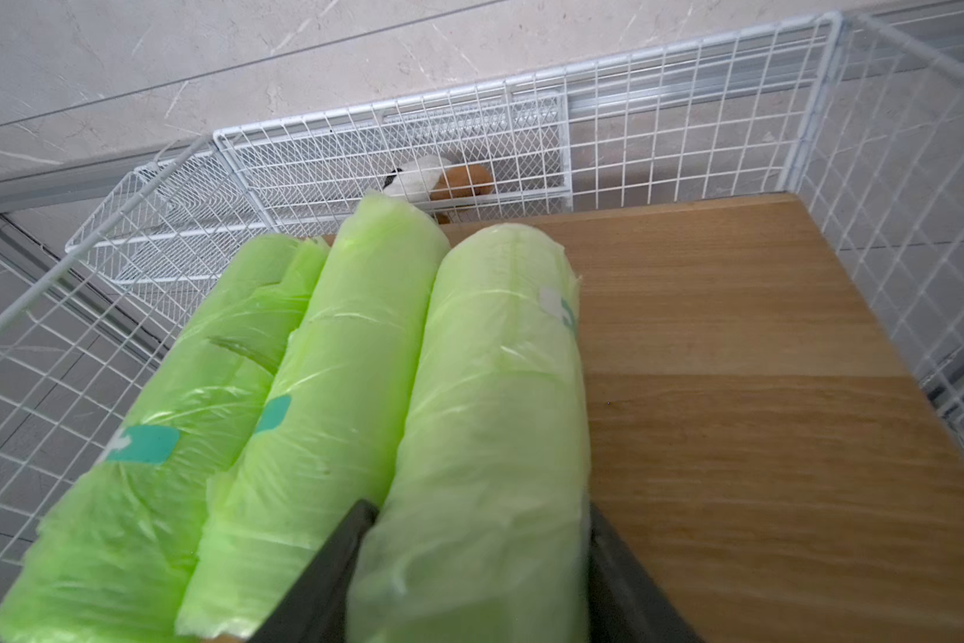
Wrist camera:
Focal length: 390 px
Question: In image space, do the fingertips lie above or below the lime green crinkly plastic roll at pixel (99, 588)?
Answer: Above.

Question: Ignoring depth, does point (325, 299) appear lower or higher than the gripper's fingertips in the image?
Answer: Higher.

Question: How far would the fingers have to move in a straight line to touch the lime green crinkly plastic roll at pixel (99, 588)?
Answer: Roughly 9.3 cm.

